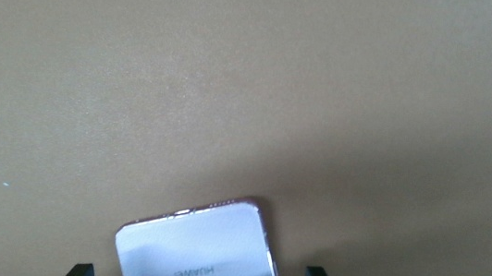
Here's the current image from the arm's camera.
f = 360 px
The straight-line distance between the gripper tips and the phone is 1.4 cm.
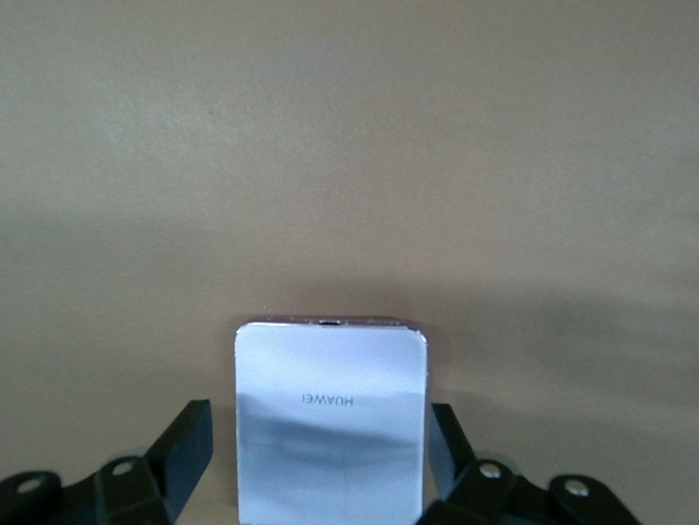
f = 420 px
The straight-line distance between the gripper tips and the phone is 1.4 cm.
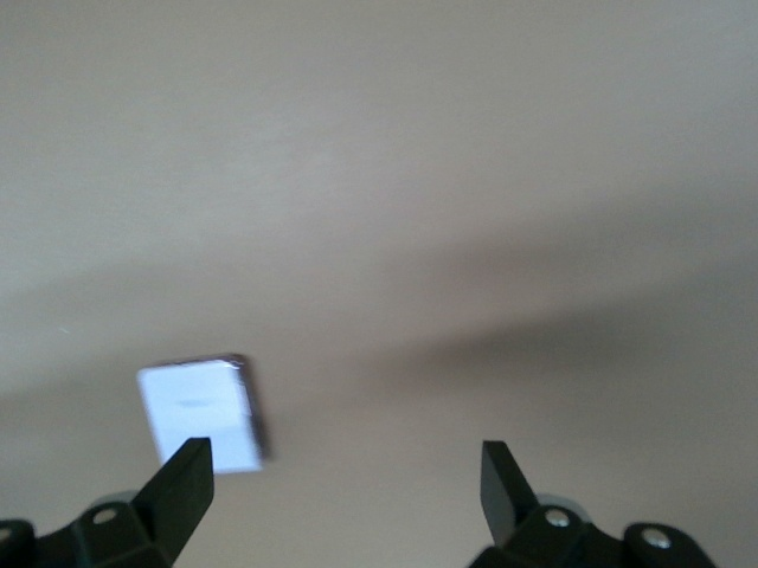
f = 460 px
The straight-line distance between the gripper tips and the phone is 20.3 cm.
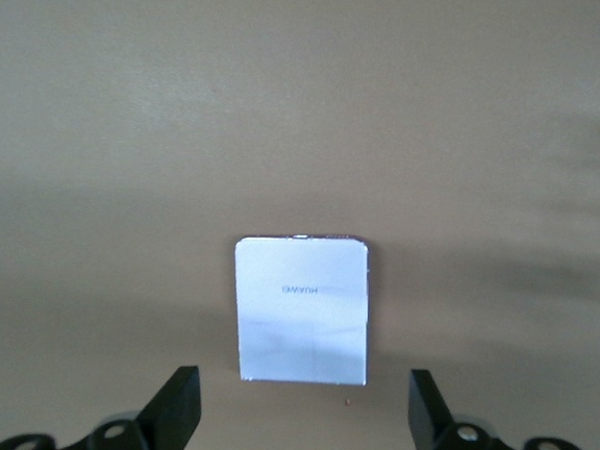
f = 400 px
The straight-line distance between the gripper tips and the phone is 7.1 cm.
